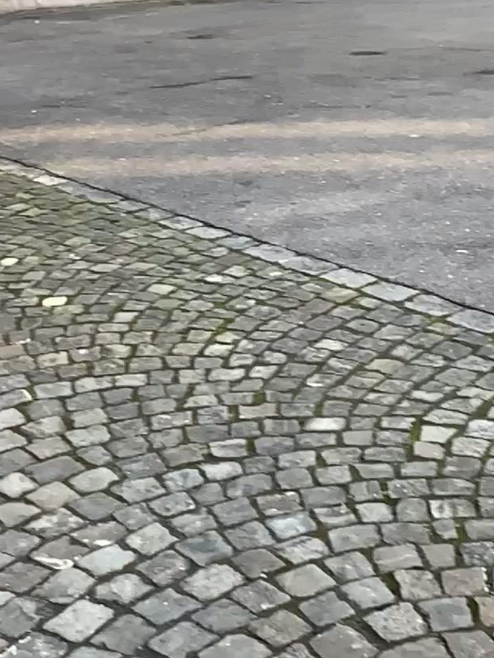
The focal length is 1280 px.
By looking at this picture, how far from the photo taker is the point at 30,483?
286 centimetres

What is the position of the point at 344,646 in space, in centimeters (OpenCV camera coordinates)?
(17, 55, 222)

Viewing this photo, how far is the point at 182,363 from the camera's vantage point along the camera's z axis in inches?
136

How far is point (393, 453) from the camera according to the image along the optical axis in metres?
2.88

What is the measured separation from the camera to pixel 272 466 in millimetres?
2872

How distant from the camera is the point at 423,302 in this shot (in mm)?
3772

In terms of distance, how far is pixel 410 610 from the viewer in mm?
2307

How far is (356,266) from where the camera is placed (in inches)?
162

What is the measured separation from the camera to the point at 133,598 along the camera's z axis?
2.41m

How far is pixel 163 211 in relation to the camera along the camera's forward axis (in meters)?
4.81
